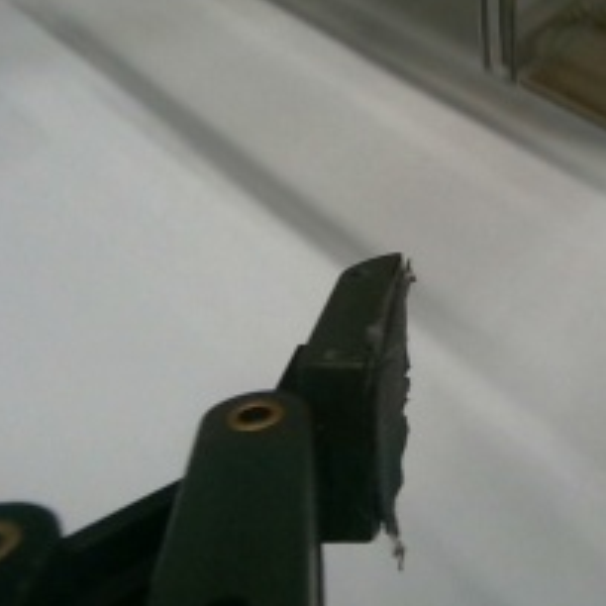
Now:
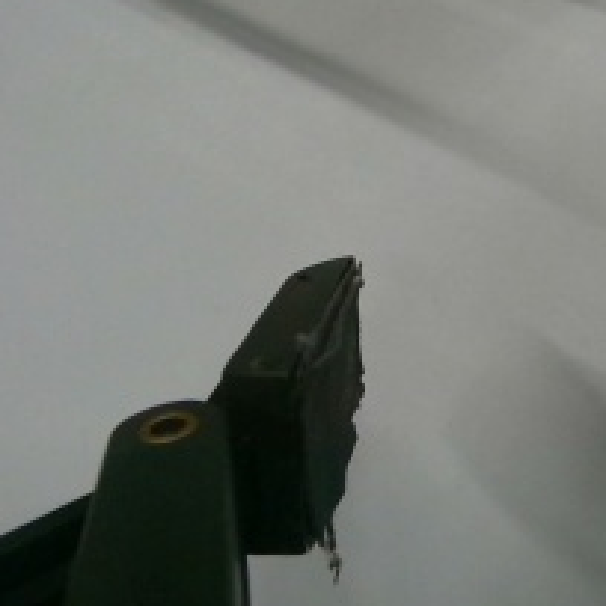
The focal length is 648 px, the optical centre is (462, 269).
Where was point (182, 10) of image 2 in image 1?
[210, 155]
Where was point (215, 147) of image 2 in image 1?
[231, 325]
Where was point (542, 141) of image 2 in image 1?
[558, 358]
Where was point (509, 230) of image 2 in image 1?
[518, 463]
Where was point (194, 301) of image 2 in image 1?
hidden
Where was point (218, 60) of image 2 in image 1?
[241, 221]
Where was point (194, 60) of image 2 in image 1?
[218, 218]
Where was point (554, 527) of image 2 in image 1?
out of view
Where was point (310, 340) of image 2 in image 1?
on the gripper
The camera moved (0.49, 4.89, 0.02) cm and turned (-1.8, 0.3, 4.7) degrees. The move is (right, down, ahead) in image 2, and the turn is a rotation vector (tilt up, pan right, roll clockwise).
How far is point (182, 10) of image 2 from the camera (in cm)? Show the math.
Match in image 1: (210, 155)
Lens distortion: small
Corrected for the turn = (210, 155) rotated by (1.8, -0.3, -4.7) degrees = (195, 155)
Disparity in y = 155 - 10 = 145 px
Pixels from centre = 155 - 269 = -114 px
Depth = (focal length * move down - pixels from centre * move ahead) / disparity = (648 * 4.89 - (-114) * 0.02) / 145 = (3168.72 - (-2.28)) / 145 = 3171 / 145 = 21.9 cm
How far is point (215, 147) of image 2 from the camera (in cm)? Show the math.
Match in image 1: (231, 325)
Lens distortion: small
Corrected for the turn = (231, 325) rotated by (1.8, -0.3, -4.7) degrees = (232, 323)
Disparity in y = 323 - 147 = 176 px
Pixels from centre = 323 - 269 = 54 px
Depth = (focal length * move down - pixels from centre * move ahead) / disparity = (648 * 4.89 - 54 * 0.02) / 176 = (3168.72 - 1.08) / 176 = 3167.64 / 176 = 18.0 cm
